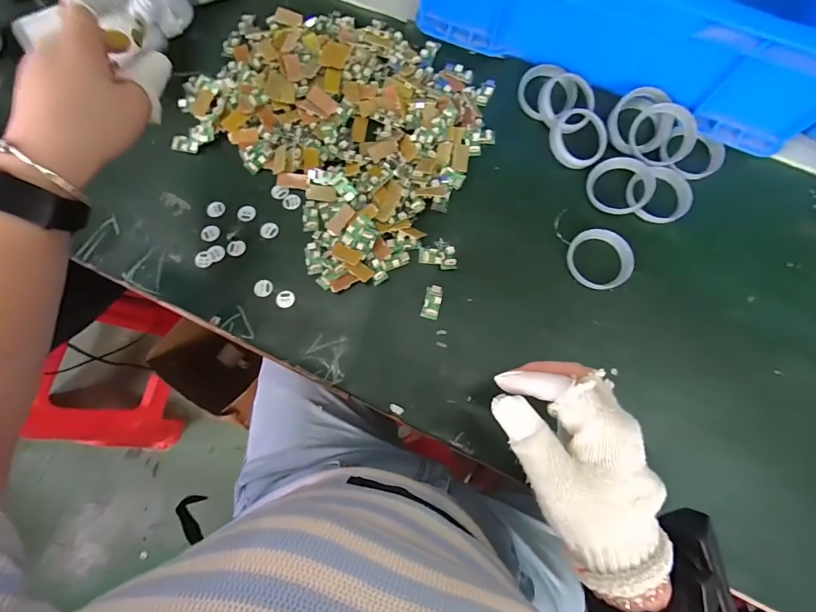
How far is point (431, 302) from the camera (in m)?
0.377
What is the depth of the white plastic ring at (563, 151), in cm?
41.1
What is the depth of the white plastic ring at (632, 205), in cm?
39.6
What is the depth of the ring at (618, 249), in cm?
38.2
